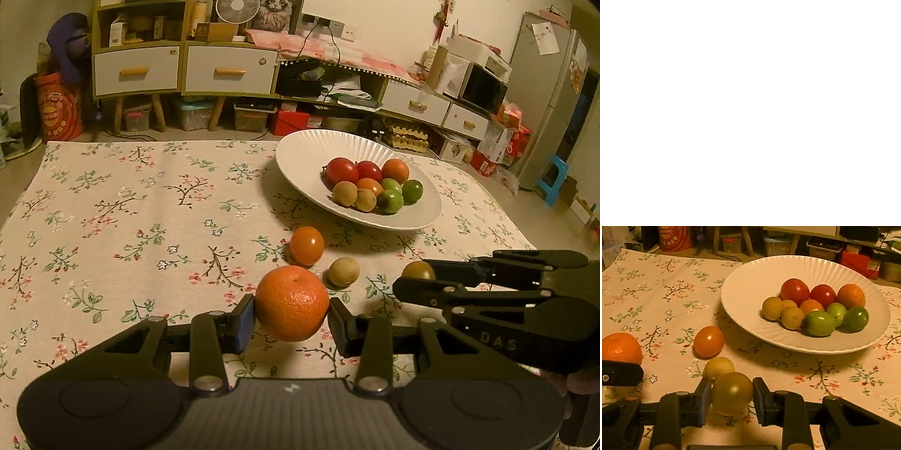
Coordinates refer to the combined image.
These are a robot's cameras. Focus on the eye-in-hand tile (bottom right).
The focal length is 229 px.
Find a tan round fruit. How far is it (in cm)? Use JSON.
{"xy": [719, 366], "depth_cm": 20.6}
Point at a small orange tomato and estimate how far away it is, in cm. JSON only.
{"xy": [708, 341], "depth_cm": 23.2}
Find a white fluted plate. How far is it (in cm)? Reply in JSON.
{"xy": [743, 281], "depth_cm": 29.6}
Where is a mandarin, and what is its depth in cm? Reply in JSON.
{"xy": [619, 349], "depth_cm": 16.2}
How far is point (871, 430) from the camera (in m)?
0.057
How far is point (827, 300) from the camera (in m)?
0.256
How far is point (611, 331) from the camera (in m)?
0.281
